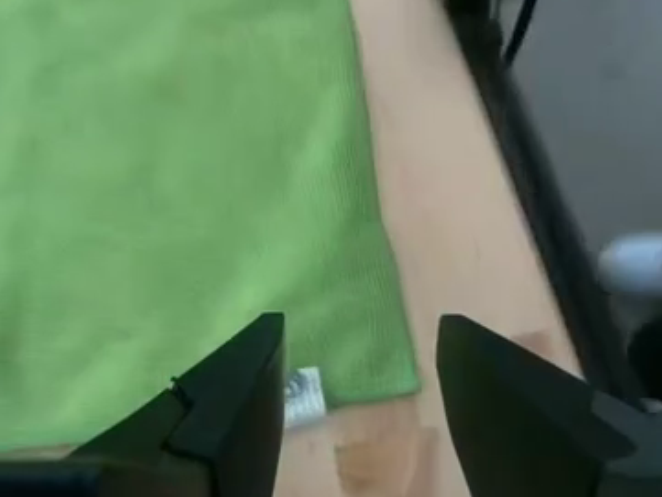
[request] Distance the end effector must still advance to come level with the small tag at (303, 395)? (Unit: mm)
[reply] About 86mm.
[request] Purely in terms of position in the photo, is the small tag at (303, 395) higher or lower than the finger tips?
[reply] Lower.
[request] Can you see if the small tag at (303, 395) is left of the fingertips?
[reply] Yes
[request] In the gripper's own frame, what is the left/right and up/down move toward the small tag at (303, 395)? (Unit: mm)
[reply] Left by 13mm and down by 73mm.
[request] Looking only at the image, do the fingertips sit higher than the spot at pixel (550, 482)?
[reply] Yes.
